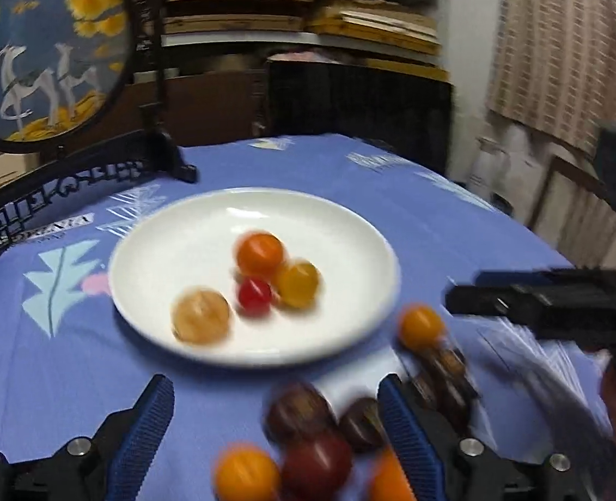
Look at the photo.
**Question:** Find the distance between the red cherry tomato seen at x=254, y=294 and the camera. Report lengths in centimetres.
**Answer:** 24.9

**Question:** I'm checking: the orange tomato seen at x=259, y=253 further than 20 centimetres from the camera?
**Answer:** Yes

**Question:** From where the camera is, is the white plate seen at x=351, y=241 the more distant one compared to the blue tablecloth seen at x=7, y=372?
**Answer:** Yes

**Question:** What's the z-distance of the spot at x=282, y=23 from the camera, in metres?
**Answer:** 1.118

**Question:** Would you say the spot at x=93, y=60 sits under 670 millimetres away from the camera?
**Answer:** Yes

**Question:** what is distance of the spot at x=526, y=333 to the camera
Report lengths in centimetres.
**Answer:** 27.4

